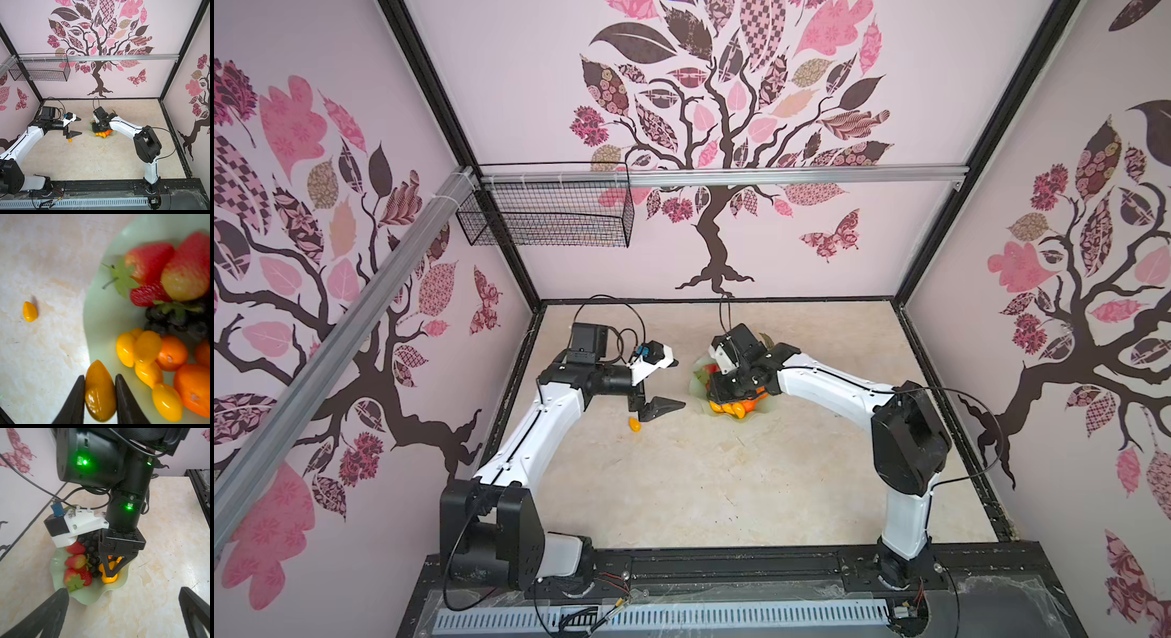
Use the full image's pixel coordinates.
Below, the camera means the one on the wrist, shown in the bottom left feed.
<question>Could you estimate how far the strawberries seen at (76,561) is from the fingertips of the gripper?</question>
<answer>9.4 in</answer>
